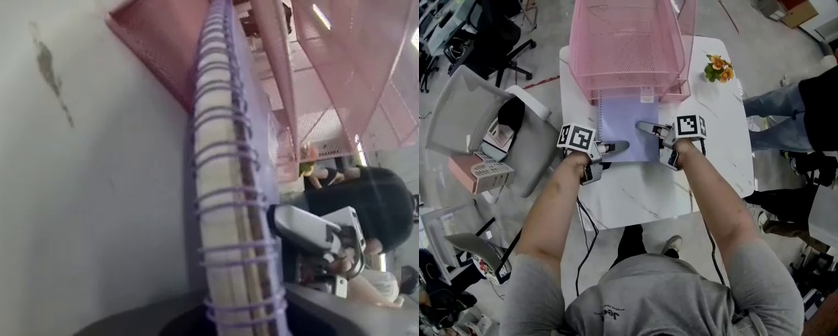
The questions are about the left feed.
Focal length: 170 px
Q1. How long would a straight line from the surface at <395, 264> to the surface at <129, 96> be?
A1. 4.48 m

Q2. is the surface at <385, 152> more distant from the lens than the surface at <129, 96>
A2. yes

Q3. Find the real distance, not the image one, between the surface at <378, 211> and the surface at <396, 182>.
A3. 0.25 m

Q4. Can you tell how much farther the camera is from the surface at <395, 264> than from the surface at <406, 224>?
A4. 1.23 m

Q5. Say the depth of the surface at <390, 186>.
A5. 0.60 m

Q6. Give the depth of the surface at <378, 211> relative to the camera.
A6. 0.58 m

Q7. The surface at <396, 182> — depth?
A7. 0.60 m

